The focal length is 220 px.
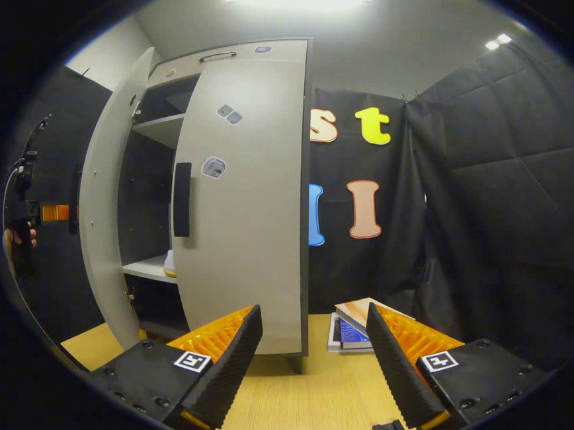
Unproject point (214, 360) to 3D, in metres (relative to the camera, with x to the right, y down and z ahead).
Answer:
(-0.038, 0.076, 0.072)

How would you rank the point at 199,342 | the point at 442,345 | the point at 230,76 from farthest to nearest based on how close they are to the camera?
the point at 230,76 → the point at 199,342 → the point at 442,345

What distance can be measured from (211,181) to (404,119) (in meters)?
1.154

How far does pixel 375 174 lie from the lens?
0.963 m

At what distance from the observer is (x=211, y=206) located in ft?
1.196

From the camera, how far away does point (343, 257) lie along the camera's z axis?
0.942 meters

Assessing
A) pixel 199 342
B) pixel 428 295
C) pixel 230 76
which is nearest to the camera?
pixel 199 342

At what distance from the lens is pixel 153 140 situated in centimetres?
57.4

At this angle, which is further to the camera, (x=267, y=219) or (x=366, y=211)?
(x=366, y=211)

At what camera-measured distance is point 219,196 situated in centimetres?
36.7

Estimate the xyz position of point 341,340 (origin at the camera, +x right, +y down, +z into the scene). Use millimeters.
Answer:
(156, 446, 536)

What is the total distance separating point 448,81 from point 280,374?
139.2cm

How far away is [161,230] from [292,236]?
21.60 inches

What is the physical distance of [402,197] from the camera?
942 millimetres

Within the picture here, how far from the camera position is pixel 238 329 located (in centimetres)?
10.8

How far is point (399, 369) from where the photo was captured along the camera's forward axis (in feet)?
0.195

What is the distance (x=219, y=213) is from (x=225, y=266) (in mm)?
108

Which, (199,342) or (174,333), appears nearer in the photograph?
(199,342)

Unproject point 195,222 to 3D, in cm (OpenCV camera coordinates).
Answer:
(-16.6, 1.5, 35.7)

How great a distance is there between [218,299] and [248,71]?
548 mm

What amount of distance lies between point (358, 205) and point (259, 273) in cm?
71.6

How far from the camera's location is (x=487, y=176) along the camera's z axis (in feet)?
1.432

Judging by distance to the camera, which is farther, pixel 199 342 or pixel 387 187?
pixel 387 187
